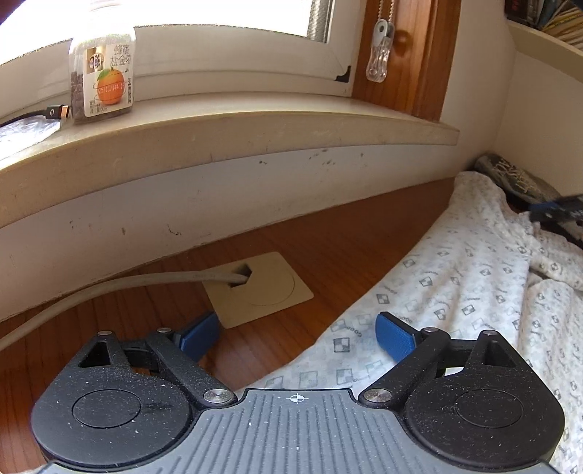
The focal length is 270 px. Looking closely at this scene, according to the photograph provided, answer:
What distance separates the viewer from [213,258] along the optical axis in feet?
0.687

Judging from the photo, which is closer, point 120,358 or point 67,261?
point 120,358

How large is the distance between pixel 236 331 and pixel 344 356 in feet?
0.221

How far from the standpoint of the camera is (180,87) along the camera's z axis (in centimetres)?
21.3

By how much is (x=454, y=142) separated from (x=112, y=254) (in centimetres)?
45.3

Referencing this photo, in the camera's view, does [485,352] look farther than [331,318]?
No

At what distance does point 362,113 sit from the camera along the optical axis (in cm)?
20.7

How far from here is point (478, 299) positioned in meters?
0.179

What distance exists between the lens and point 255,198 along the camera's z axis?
23.0cm

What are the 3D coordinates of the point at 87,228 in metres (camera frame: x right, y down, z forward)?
(-0.142, -0.016, 0.143)

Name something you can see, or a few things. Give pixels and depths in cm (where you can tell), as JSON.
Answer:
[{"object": "wooden desk", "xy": [299, 233], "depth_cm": 25.4}, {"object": "window sill", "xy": [219, 135]}, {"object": "jar", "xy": [104, 69], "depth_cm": 10.4}, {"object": "beige cable grommet plate", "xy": [255, 288]}, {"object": "grey cable", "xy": [109, 288]}, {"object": "grey garment", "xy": [517, 179], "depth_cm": 52.4}]

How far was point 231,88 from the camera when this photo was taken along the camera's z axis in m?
0.247

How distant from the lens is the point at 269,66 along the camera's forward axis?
25.7 centimetres

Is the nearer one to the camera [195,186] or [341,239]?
[195,186]

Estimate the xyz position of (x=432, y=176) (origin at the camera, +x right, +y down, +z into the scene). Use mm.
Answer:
(242, -137, 446)

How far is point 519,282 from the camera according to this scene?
196 mm

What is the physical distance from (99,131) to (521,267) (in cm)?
35.7

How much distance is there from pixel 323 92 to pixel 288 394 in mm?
362
